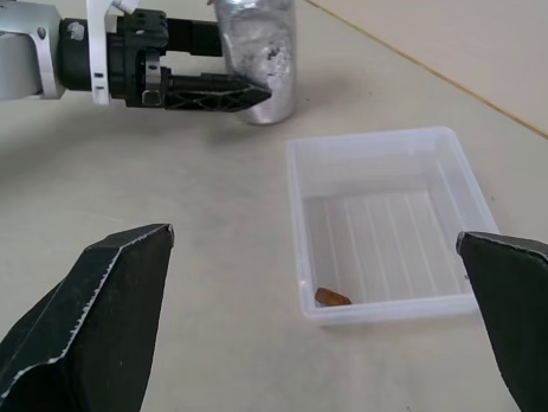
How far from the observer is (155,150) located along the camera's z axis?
1.093ft

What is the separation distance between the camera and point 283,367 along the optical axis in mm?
235

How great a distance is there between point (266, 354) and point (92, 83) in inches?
7.86

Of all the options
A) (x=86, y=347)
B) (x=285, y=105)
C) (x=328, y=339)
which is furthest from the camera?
(x=285, y=105)

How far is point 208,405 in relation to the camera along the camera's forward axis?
8.84 inches

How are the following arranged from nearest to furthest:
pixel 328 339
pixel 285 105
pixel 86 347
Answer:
pixel 86 347, pixel 328 339, pixel 285 105

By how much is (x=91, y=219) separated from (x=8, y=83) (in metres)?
0.100

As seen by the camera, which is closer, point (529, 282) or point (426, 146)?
point (529, 282)

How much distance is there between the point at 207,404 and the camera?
22.5 centimetres

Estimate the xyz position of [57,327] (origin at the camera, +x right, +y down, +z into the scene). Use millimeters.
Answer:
(-29, 16, 62)

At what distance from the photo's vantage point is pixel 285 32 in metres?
0.302

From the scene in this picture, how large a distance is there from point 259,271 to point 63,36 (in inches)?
7.67

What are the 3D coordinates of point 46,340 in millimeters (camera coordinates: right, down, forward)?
(-29, 17, 60)

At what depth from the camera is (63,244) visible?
28.6cm

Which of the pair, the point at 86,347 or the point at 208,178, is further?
the point at 208,178

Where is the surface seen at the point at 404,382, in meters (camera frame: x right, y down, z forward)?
(0.063, 0.086, 0.228)

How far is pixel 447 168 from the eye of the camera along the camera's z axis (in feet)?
0.999

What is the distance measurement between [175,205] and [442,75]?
239 millimetres

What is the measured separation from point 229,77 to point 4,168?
17.1 cm

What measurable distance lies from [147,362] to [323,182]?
23.5 cm

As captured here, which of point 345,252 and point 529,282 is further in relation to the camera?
point 345,252

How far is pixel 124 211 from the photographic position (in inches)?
11.83

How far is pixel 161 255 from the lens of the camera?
0.097 metres
